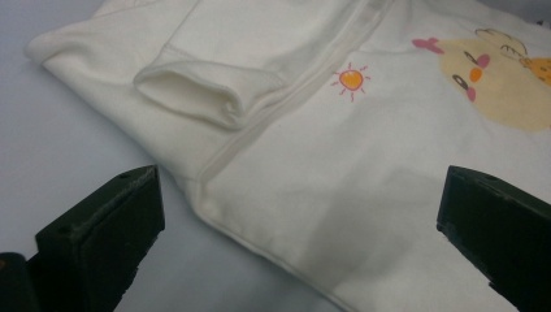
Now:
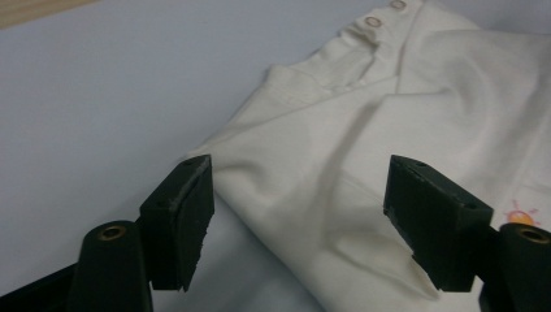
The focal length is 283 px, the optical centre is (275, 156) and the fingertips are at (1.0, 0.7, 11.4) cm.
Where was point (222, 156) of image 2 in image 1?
[63, 42]
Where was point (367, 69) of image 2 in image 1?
out of view
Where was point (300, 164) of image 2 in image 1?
[136, 48]
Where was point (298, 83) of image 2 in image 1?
out of view
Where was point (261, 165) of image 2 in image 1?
[98, 50]
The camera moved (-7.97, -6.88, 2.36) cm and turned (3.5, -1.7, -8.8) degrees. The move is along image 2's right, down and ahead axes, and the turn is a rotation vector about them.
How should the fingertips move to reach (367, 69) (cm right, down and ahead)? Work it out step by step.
In image 1: out of view, so can't triangulate
Depth by eye ≈ 19.4 cm
Right of the camera = (x − centre x) × depth / focal length = (367 − 275) × 19.4 / 283 = 6.3 cm
Down from the camera = (y − centre y) × depth / focal length = (69 − 156) × 19.4 / 283 = -6.0 cm
From the fingertips = (right, down, depth) − fingertips = (6.3, -6.0, 19.4) − (1.0, 0.7, 11.4) = (5.3, -6.7, 8.0) cm
Is that point where the fingertips would close? no
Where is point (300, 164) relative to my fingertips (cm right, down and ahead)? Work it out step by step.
In image 1: (136, 48)
Lens distortion: small
With the camera's turn undone = (136, 48) rotated by (-3.5, 1.7, 8.8) degrees = (165, 50)
Parallax in x = 165 − 300 = -135 px
Pixels from centre = 165 − 275 = -110 px
Depth = (focal length × move right − pixels from centre × move ahead) / parallax = (283 × (-7.97) − (-110) × 2.36) / (-135) = (-2255.51 − (-259.6)) / (-135) = -1995.91 / (-135) = 14.8 cm
Right of the camera = (x − centre x) × depth / focal length = (300 − 275) × 14.8 / 283 = 1.3 cm
Down from the camera = (y − centre y) × depth / focal length = (164 − 156) × 14.8 / 283 = 0.4 cm
From the fingertips = (right, down, depth) − fingertips = (1.3, 0.4, 14.8) − (1.0, 0.7, 11.4) = (0.3, -0.3, 3.4) cm
Is that point where the fingertips would close? no
